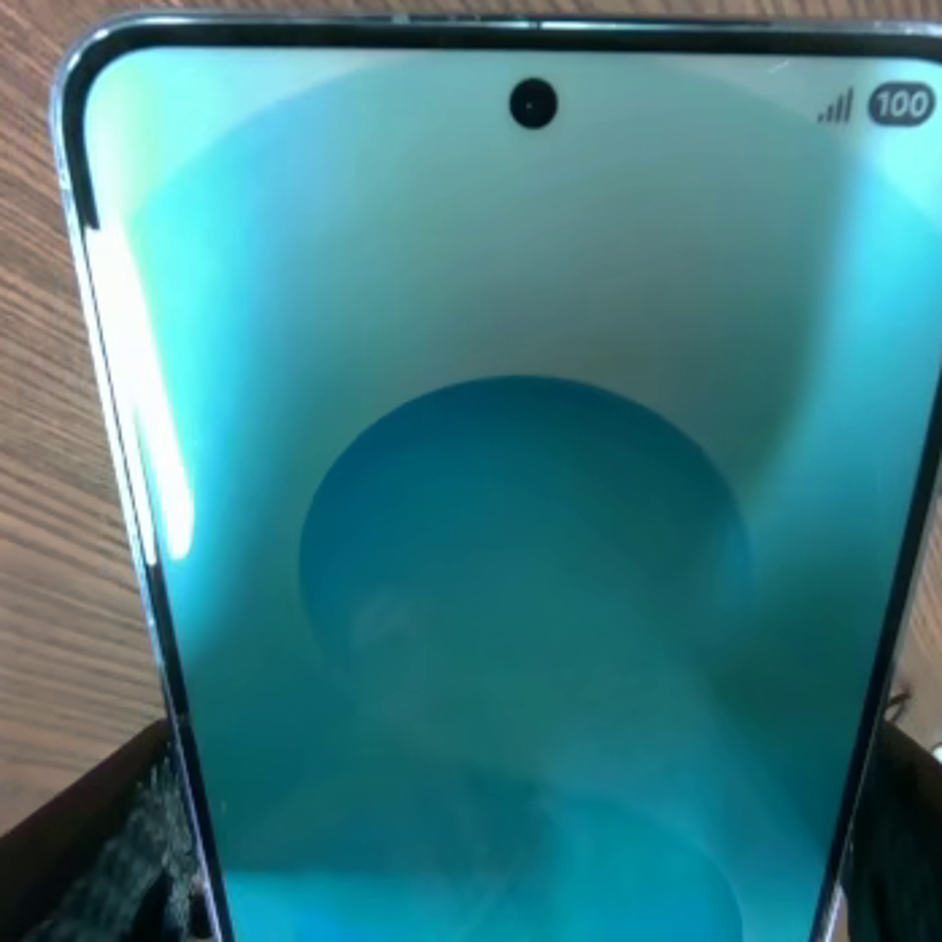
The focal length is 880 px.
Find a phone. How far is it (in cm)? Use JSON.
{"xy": [533, 271], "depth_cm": 6.8}
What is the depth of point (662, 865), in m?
0.093
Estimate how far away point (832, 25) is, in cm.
6.2
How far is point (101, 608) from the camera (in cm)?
20.8
